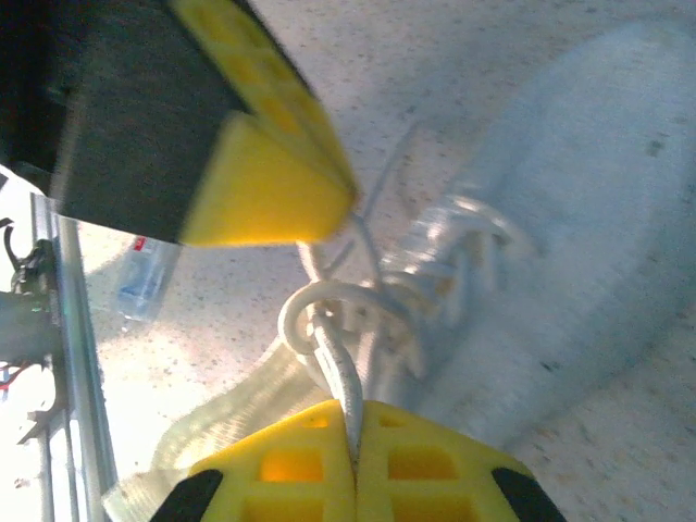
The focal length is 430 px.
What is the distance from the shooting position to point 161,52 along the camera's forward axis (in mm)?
79

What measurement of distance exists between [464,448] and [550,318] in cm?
8.4

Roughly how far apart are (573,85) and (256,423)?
165 millimetres

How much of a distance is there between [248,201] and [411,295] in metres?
0.067

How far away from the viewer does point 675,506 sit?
132 millimetres

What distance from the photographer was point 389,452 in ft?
0.232

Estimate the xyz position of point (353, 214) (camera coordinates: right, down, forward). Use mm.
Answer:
(1, -13, 112)

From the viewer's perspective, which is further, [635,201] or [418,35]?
[418,35]

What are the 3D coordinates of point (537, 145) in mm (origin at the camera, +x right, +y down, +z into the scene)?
(71, -46, 161)

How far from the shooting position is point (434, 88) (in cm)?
22.9

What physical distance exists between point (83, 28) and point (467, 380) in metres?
0.141

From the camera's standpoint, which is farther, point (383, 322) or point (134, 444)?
point (134, 444)

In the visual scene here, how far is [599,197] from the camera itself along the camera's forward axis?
142 millimetres

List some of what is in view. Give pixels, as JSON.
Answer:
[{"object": "laces", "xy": [326, 315]}]

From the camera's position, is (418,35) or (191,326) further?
(191,326)

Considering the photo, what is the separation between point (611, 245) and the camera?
5.29 inches

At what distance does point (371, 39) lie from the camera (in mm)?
268

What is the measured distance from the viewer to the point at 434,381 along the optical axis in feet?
0.472
